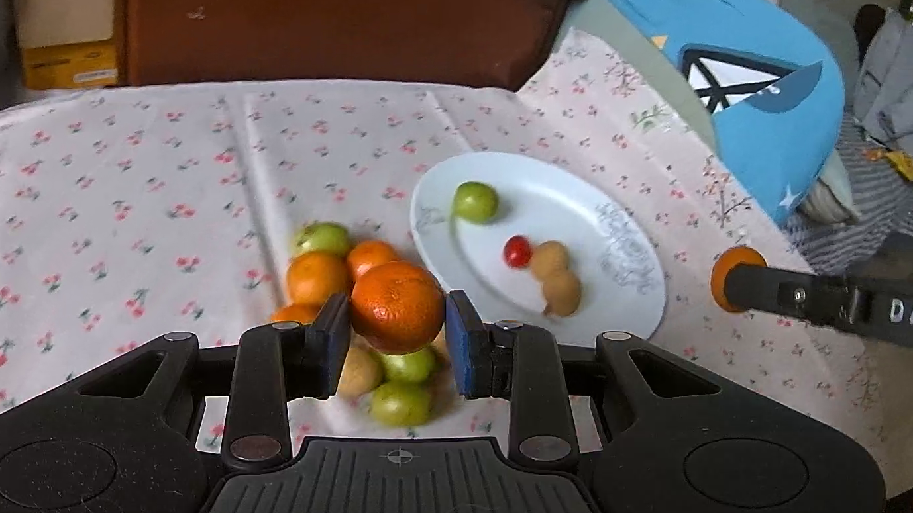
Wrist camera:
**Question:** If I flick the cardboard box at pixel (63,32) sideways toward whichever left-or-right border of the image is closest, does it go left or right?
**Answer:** left

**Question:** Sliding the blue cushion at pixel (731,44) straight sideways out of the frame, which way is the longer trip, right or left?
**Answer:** left

